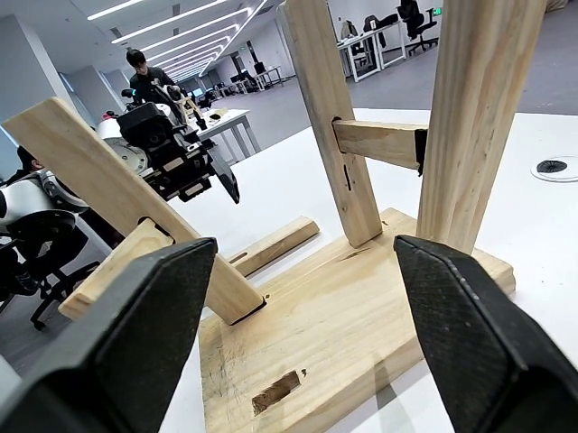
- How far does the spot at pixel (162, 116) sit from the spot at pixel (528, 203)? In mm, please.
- 365 mm
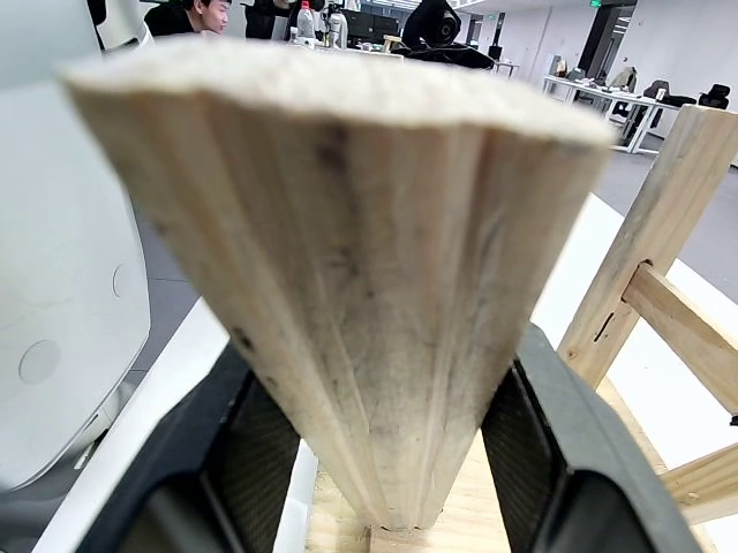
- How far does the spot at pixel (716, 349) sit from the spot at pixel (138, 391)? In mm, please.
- 377 mm
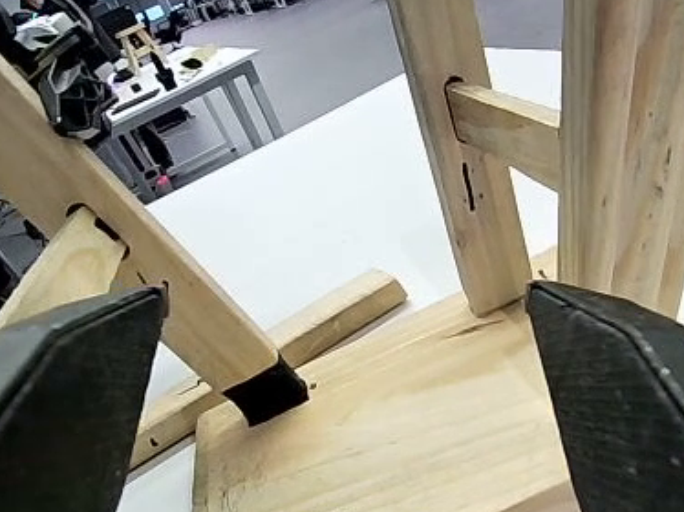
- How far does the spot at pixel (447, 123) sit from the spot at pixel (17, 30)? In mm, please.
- 203 mm
